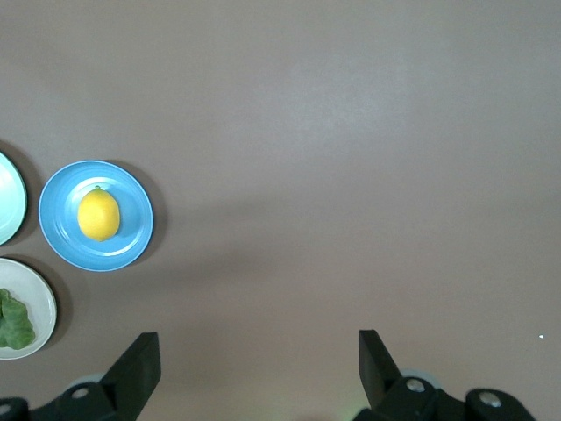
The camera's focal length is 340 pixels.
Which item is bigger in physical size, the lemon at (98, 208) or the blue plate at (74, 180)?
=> blue plate
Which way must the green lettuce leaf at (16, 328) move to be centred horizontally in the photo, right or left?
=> right
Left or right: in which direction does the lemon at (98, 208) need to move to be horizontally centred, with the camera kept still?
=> right
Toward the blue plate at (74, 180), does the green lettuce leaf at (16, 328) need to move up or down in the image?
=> up
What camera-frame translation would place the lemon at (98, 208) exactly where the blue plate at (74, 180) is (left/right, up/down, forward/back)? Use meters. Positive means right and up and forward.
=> -0.063, 0.049, 0.040
